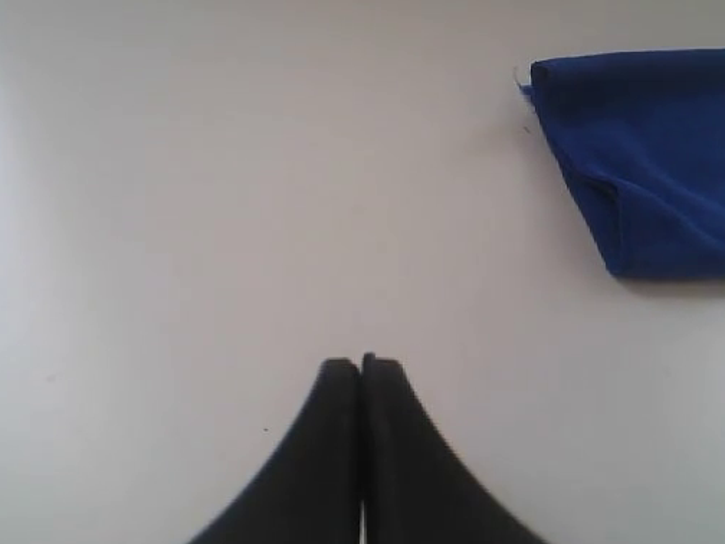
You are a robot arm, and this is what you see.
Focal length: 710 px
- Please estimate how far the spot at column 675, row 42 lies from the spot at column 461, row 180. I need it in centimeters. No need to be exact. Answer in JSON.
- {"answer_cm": 23}
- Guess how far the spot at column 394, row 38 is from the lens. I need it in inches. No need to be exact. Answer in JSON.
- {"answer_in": 19}
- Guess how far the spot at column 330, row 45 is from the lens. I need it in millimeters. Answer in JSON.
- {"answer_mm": 483}
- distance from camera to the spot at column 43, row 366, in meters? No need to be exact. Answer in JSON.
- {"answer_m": 0.29}
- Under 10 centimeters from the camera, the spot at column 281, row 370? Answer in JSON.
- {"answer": false}
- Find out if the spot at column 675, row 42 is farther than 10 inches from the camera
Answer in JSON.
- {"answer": true}
